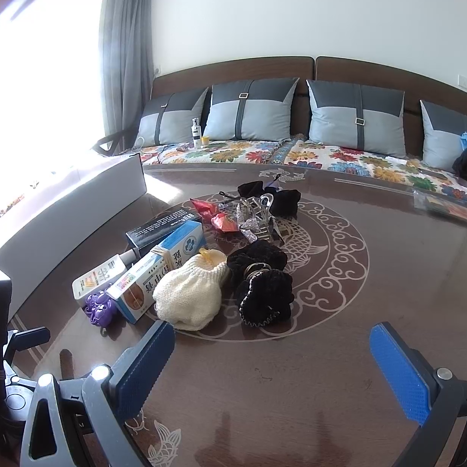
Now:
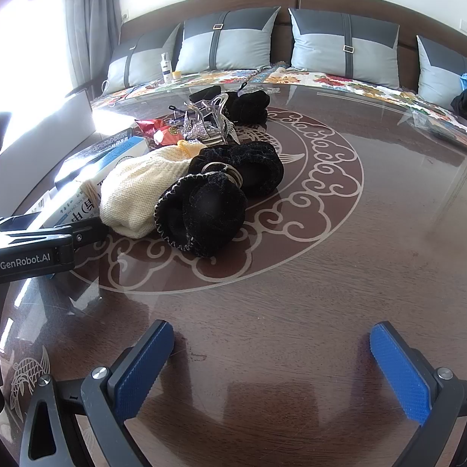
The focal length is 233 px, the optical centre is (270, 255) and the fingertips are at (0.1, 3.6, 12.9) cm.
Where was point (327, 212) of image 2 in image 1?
[343, 291]
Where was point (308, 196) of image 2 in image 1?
[331, 280]
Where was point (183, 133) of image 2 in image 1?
[237, 222]
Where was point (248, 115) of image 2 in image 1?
[284, 209]
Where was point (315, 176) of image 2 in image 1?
[335, 264]
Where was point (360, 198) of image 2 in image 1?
[366, 281]
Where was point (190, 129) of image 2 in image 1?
[244, 220]
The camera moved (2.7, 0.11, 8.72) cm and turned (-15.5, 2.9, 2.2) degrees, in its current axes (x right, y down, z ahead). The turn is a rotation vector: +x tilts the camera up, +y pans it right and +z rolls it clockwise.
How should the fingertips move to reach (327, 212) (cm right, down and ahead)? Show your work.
Match in image 1: (343, 291)
Lens distortion: too large to triangulate
Estimated depth ≈ 16.6 cm
Right of the camera = (x - centre x) × depth / focal length = (327 - 270) × 16.6 / 233 = 4.1 cm
Down from the camera = (y - centre y) × depth / focal length = (212 - 255) × 16.6 / 233 = -3.1 cm
Offset = (right, down, depth) - fingertips = (4.1, -3.1, 16.6) - (0.1, 3.6, 12.9) = (4.0, -6.7, 3.7) cm
Between the fingers? no
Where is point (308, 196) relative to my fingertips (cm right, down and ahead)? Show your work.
Match in image 1: (331, 280)
Lens distortion: too large to triangulate
Estimated depth ≈ 17.6 cm
Right of the camera = (x - centre x) × depth / focal length = (308 - 270) × 17.6 / 233 = 2.9 cm
Down from the camera = (y - centre y) × depth / focal length = (196 - 255) × 17.6 / 233 = -4.5 cm
Offset = (right, down, depth) - fingertips = (2.9, -4.5, 17.6) - (0.1, 3.6, 12.9) = (2.8, -8.1, 4.7) cm
Between the fingers? no
